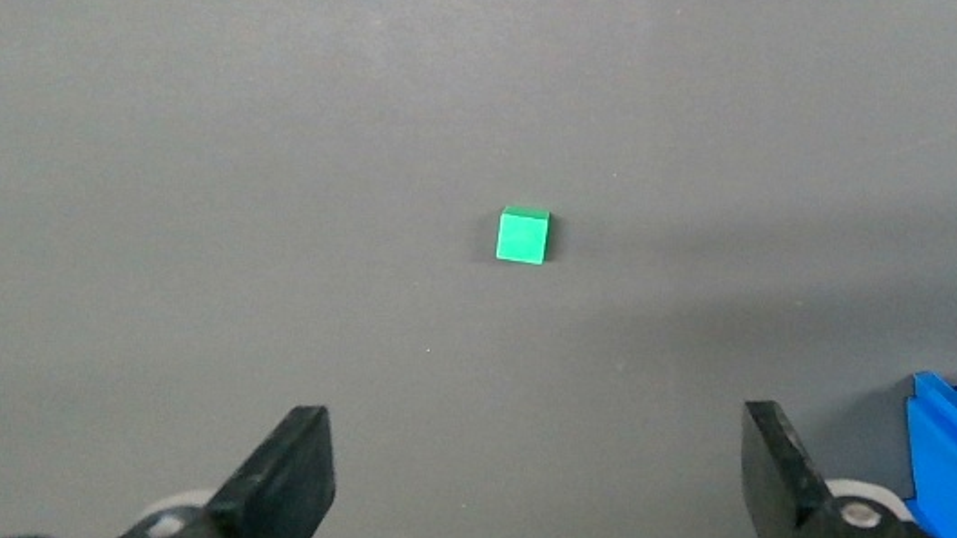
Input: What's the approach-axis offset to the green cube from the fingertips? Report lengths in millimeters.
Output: 397 millimeters
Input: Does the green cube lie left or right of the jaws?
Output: left
